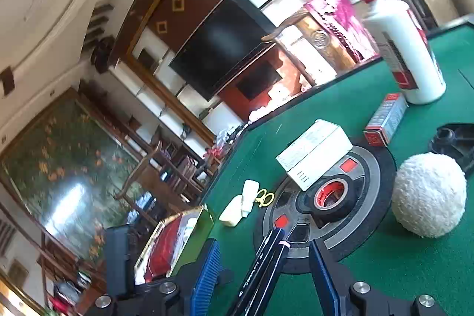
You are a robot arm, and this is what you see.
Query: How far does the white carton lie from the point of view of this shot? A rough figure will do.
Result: Roughly 31 cm
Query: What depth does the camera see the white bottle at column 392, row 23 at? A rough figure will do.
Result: Roughly 20 cm
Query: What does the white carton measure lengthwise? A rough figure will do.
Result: Roughly 10 cm
